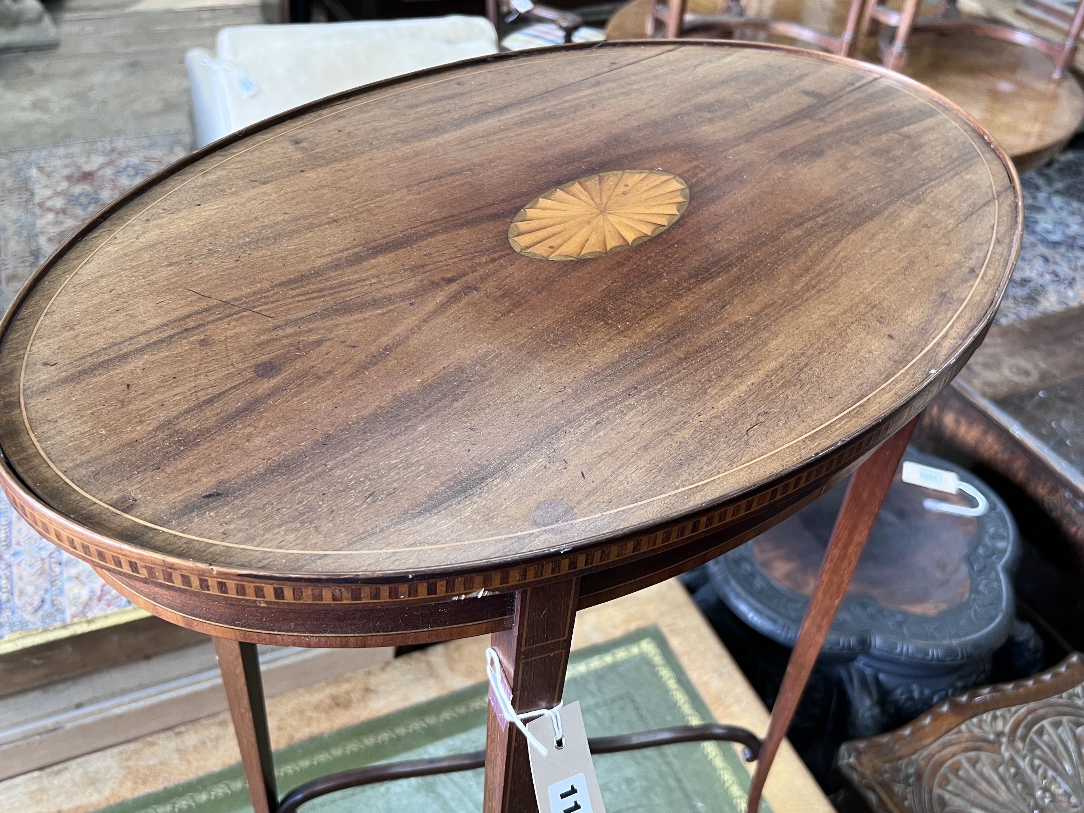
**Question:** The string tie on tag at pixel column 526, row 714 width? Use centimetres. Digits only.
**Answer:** 3.1

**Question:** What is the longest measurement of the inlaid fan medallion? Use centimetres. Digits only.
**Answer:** 10.8

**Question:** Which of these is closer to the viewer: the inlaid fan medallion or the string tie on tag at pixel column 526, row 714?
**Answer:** string tie on tag

